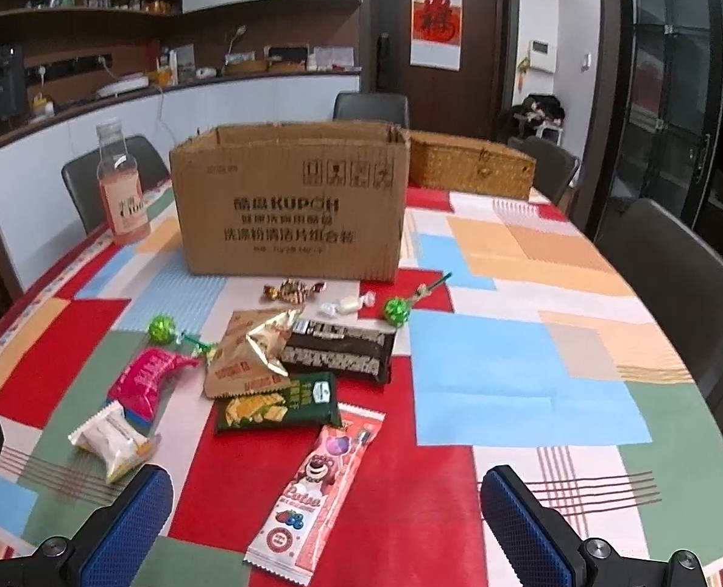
How far from the camera would you say the long pink bear bar at pixel [315, 497] is? I'd estimate 7.5 inches.
what depth is the pink drink bottle at pixel [122, 186] at Close to 17.5 inches.
What distance is there between the dark bar at pixel [340, 351] and the pink packet at pixel [148, 378]? 5.8 inches or so.
How do the wicker basket at pixel [471, 165] and point [607, 455] compare, which is closer to the camera? Point [607, 455] is nearer the lens.
For the open cardboard box at pixel [291, 210] and the green cracker pack at pixel [279, 402], how much farther from the camera is the first? About 4.5 inches.
depth check: the white wrapped cake at pixel [111, 442] vs the pink packet at pixel [148, 378], which is farther The pink packet lies farther out.
